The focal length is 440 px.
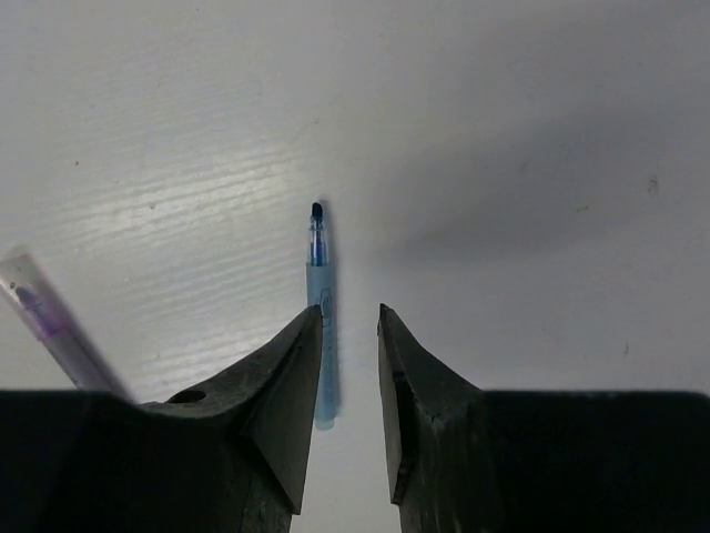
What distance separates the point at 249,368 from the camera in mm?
92

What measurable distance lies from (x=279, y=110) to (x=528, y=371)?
0.517 ft

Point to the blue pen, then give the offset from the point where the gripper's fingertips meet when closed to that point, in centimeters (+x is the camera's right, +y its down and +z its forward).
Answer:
[318, 267], offset (-1.4, -1.7, 3.6)

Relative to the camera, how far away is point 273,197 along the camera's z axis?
0.182m

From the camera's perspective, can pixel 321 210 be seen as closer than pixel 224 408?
No

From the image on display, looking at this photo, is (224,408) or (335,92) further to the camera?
(335,92)

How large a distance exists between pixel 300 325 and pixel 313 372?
0.65 inches

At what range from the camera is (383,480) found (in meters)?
0.219

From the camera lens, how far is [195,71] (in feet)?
0.557

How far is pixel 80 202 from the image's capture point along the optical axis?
0.185m

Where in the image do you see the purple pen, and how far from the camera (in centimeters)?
(49, 322), 20.1 centimeters

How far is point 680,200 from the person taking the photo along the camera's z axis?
6.96 inches

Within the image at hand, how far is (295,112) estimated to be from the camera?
6.80 inches

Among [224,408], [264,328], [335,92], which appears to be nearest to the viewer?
[224,408]

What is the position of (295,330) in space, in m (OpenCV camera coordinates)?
(-0.019, 0.018, 0.120)

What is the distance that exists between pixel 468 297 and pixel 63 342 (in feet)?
0.620

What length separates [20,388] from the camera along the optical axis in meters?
0.212

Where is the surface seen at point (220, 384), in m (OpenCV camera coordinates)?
(-0.027, 0.023, 0.083)

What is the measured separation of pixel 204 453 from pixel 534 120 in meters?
0.167
